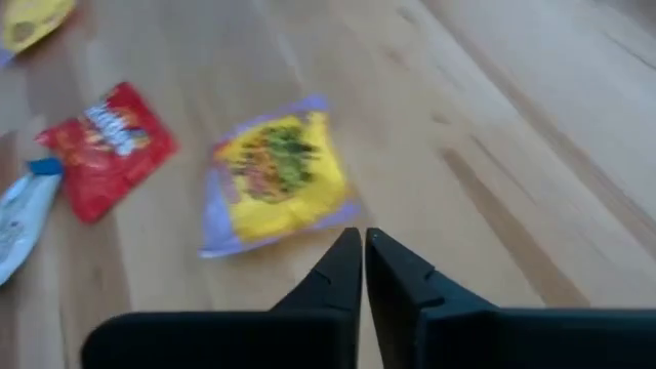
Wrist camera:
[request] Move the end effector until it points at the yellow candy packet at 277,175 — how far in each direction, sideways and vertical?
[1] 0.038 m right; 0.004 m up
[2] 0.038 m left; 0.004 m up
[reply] 2
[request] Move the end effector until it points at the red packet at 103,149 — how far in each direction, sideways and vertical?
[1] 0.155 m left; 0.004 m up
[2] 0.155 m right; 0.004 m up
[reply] 1
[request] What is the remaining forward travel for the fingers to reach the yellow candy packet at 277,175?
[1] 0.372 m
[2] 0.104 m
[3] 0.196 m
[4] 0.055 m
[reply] 4
